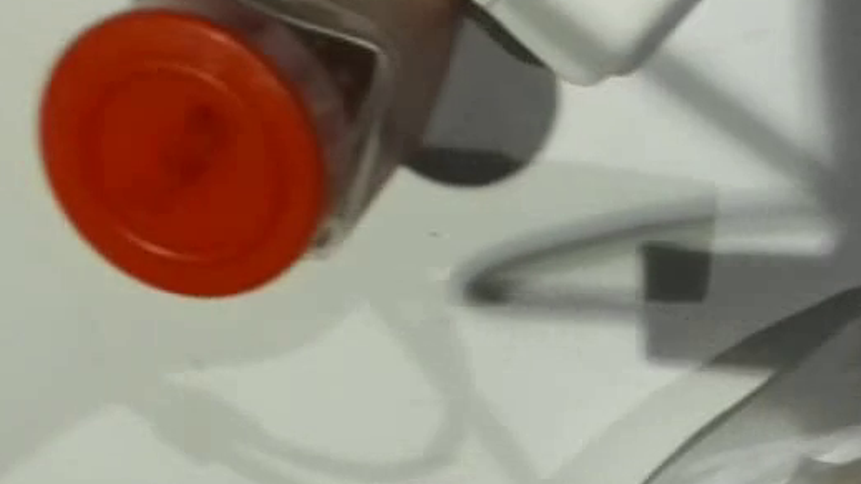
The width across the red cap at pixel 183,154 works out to four centimetres.
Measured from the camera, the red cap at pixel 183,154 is eighteen centimetres away.
